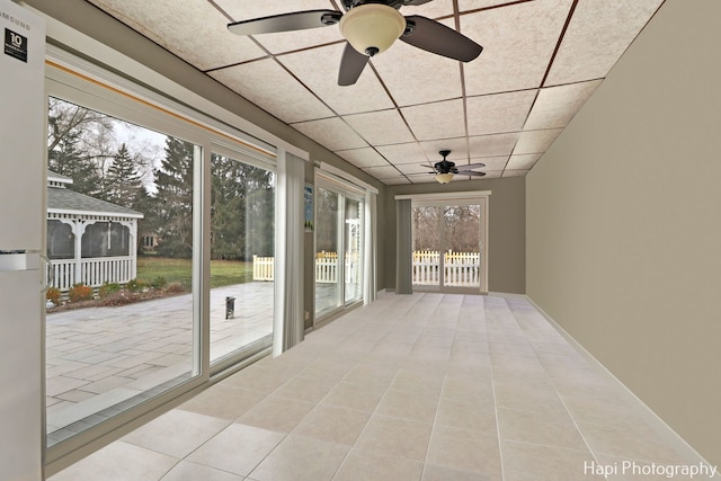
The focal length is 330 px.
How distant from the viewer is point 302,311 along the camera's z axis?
396cm

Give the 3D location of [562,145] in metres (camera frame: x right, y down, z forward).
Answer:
(2.56, -1.20, 4.16)

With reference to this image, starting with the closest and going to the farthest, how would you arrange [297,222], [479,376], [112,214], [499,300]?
[112,214], [479,376], [297,222], [499,300]

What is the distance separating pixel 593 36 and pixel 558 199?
255 cm

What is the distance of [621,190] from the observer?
103 inches

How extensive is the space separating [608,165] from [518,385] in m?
2.05

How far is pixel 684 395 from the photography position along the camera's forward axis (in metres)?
1.85

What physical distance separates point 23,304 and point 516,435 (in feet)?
8.93

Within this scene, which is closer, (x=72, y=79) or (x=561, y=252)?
(x=72, y=79)

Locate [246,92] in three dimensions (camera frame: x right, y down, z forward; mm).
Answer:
(-1060, -1368, 3045)

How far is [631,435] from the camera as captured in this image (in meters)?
2.07

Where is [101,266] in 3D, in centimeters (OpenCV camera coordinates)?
(-169, 17, 215)

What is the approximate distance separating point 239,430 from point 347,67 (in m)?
2.42

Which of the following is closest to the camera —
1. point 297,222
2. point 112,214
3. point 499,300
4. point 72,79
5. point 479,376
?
point 72,79

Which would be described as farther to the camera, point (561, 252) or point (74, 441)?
point (561, 252)

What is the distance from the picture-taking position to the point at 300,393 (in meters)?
2.66

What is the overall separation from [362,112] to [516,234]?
502 centimetres

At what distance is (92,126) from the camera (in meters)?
2.07

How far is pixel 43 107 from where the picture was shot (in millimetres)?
1505

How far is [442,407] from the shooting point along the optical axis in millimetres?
2459

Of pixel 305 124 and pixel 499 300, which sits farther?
pixel 499 300

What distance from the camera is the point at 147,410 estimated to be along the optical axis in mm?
2275

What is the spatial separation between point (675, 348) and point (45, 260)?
136 inches
